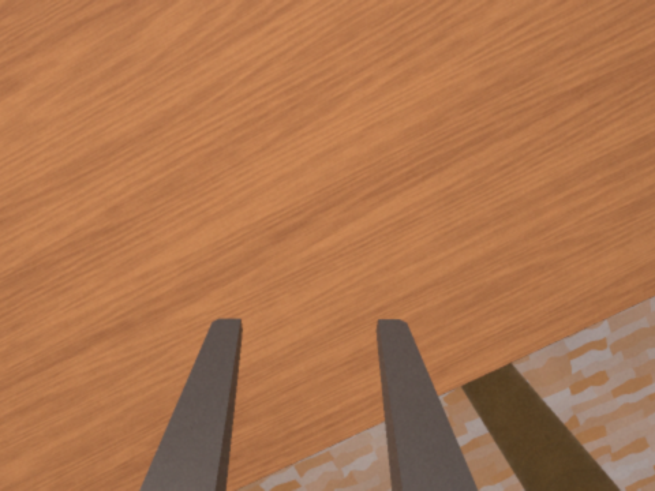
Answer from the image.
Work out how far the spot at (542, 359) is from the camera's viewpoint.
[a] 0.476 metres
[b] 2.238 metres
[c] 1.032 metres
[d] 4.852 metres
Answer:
[c]
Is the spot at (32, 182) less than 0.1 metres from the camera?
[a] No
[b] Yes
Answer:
[a]
